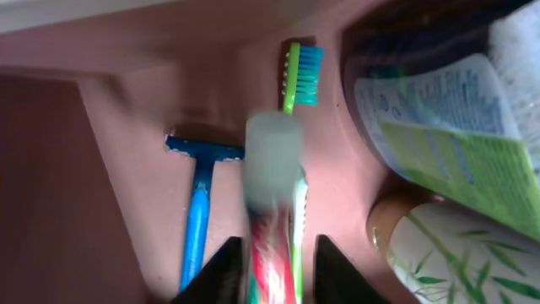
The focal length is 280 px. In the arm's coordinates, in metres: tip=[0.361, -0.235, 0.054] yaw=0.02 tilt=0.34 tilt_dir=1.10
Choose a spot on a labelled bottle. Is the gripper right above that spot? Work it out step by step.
Labelled bottle: pixel (446, 134)
Where the gripper would land: (268, 249)
Offset right in the image ≈ 0.056 m
Offset up in the image ≈ 0.040 m
Image right, in the arm's axes = (cos(yaw), sin(yaw)) = (cos(0.02), sin(0.02)) = (1.000, 0.020)
Image up, in the arm's axes = (-sin(yaw), cos(yaw)) = (-0.020, 1.000)
Move = offset right * image right + offset up * image up = 0.056 * (1.000, 0.020) + 0.040 * (-0.020, 1.000) = (0.055, 0.041) m
Goal = tip + move = (0.361, -0.235) + (0.055, 0.041) = (0.416, -0.194) m
Distance to move = sqrt(0.055^2 + 0.041^2) = 0.069 m
Lined up (within 0.02 m)? 0.069 >= 0.02, so no
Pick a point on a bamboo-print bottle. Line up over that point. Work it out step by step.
Bamboo-print bottle: pixel (456, 252)
Where the gripper would land: (268, 249)
Offset right in the image ≈ 0.076 m
Offset up in the image ≈ -0.009 m
Image right, in the arm's axes = (cos(yaw), sin(yaw)) = (cos(0.02), sin(0.02)) = (1.000, 0.020)
Image up, in the arm's axes = (-sin(yaw), cos(yaw)) = (-0.020, 1.000)
Move = offset right * image right + offset up * image up = 0.076 * (1.000, 0.020) + (-0.009) * (-0.020, 1.000) = (0.076, -0.007) m
Goal = tip + move = (0.361, -0.235) + (0.076, -0.007) = (0.437, -0.242) m
Distance to move = sqrt(0.076^2 + (-0.007)^2) = 0.076 m
Lined up before the move (within 0.02 m)? 0.076 >= 0.02, so no
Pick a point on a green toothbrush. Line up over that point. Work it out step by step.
Green toothbrush: pixel (300, 76)
Where the gripper would land: (268, 249)
Offset right in the image ≈ 0.024 m
Offset up in the image ≈ 0.065 m
Image right, in the arm's axes = (cos(yaw), sin(yaw)) = (cos(0.02), sin(0.02)) = (1.000, 0.020)
Image up, in the arm's axes = (-sin(yaw), cos(yaw)) = (-0.020, 1.000)
Move = offset right * image right + offset up * image up = 0.024 * (1.000, 0.020) + 0.065 * (-0.020, 1.000) = (0.023, 0.065) m
Goal = tip + move = (0.361, -0.235) + (0.023, 0.065) = (0.384, -0.170) m
Distance to move = sqrt(0.023^2 + 0.065^2) = 0.069 m
Lined up before the move (within 0.02 m)? 0.069 >= 0.02, so no
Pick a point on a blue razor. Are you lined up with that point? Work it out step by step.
Blue razor: pixel (200, 210)
Where the gripper would land: (268, 249)
Offset right in the image ≈ -0.028 m
Offset up in the image ≈ -0.006 m, ignoring height (the point only appears above the landing spot because of the viewpoint)
Image right, in the arm's axes = (cos(yaw), sin(yaw)) = (cos(0.02), sin(0.02)) = (1.000, 0.020)
Image up, in the arm's axes = (-sin(yaw), cos(yaw)) = (-0.020, 1.000)
Move = offset right * image right + offset up * image up = -0.028 * (1.000, 0.020) + (-0.006) * (-0.020, 1.000) = (-0.028, -0.007) m
Goal = tip + move = (0.361, -0.235) + (-0.028, -0.007) = (0.333, -0.242) m
Distance to move = sqrt((-0.028)^2 + (-0.007)^2) = 0.029 m
Lined up (within 0.02 m)? 0.029 >= 0.02, so no
